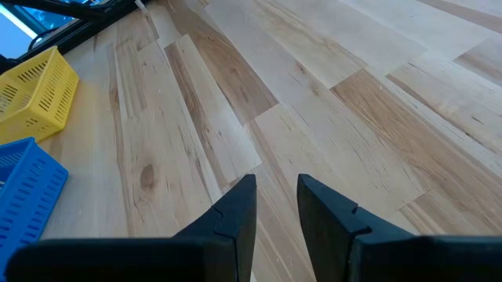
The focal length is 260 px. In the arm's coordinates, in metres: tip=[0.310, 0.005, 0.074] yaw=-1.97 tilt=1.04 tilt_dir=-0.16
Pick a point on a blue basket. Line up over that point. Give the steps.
Blue basket: at (34, 176)
Going straight down, the gripper lands at: (317, 238)
Gap right in the picture ≈ -0.275 m
Gap up in the picture ≈ 0.076 m
Picture right, in the arm's axes = (cos(yaw), sin(yaw)) = (cos(-1.97), sin(-1.97)) = (-0.389, -0.921)
Picture up, in the arm's axes = (-sin(yaw), cos(yaw)) = (0.921, -0.389)
Move = gap right · picture right + gap up · picture up = -0.275 · (-0.389, -0.921) + 0.076 · (0.921, -0.389) = (0.177, 0.224) m
Goal = tip + move = (0.310, 0.005) + (0.177, 0.224) = (0.487, 0.229) m
Distance to move = √(0.177² + 0.224²) = 0.285 m
Lined up to begin with (within 0.02 m)? 0.285 ≥ 0.02, so no
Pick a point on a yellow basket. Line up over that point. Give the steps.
Yellow basket: at (39, 83)
Going straight down, the gripper lands at: (317, 238)
Gap right in the picture ≈ -0.340 m
Gap up in the picture ≈ 0.222 m
Picture right, in the arm's axes = (cos(yaw), sin(yaw)) = (cos(-1.97), sin(-1.97)) = (-0.389, -0.921)
Picture up, in the arm's axes = (-sin(yaw), cos(yaw)) = (0.921, -0.389)
Move = gap right · picture right + gap up · picture up = -0.340 · (-0.389, -0.921) + 0.222 · (0.921, -0.389) = (0.337, 0.227) m
Goal = tip + move = (0.310, 0.005) + (0.337, 0.227) = (0.647, 0.232) m
Distance to move = √(0.337² + 0.227²) = 0.406 m
Lined up to begin with (within 0.02 m)? 0.406 ≥ 0.02, so no
